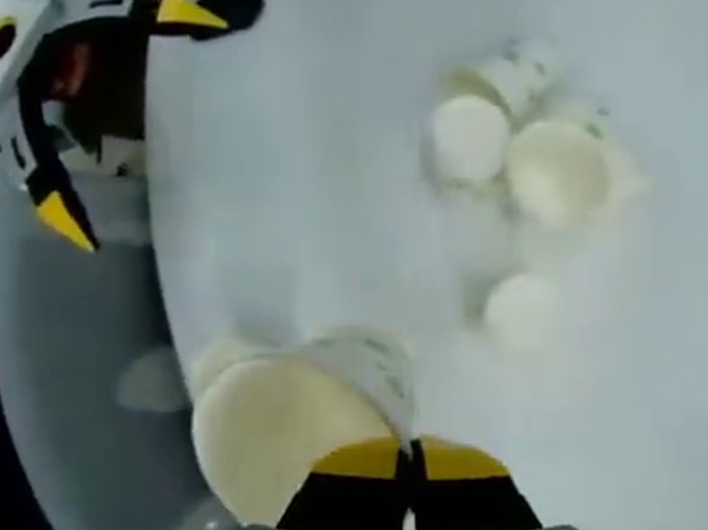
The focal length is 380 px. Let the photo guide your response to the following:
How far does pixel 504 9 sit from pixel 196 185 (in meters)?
0.372

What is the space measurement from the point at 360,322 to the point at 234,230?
144 mm

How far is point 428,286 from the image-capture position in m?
0.314

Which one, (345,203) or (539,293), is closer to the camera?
(539,293)

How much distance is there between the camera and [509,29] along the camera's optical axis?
1.047 feet

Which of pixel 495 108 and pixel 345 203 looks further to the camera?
pixel 345 203

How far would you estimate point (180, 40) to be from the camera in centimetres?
38.0

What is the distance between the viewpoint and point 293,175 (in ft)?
1.113

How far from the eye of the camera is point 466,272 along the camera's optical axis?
30.9cm

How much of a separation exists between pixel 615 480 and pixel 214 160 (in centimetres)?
51.5

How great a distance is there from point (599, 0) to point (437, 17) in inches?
8.49

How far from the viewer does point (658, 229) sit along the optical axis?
11.09 inches

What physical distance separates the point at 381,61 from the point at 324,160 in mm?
116

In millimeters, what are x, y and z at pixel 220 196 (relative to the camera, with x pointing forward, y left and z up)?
(350, 130, 65)

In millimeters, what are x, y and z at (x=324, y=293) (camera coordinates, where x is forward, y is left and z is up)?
(327, 25, -24)

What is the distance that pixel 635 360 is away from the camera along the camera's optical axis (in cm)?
27.7

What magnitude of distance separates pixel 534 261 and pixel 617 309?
0.095m

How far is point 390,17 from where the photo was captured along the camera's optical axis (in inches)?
13.35

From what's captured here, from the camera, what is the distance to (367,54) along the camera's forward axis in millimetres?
339

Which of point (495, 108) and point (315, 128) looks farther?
point (315, 128)

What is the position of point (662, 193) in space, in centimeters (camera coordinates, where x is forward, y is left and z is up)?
(28.3, -30.2, 7.3)
